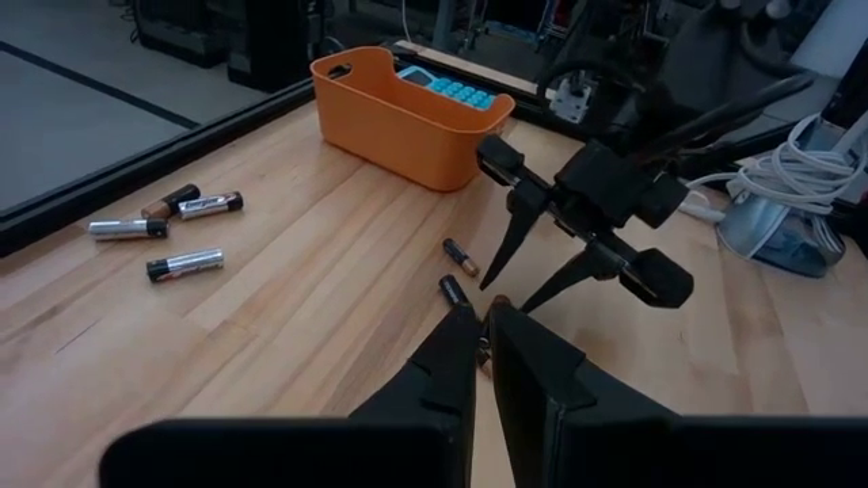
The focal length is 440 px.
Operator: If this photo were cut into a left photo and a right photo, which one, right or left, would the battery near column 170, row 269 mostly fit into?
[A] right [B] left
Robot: B
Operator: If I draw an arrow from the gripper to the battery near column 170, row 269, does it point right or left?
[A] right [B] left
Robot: B
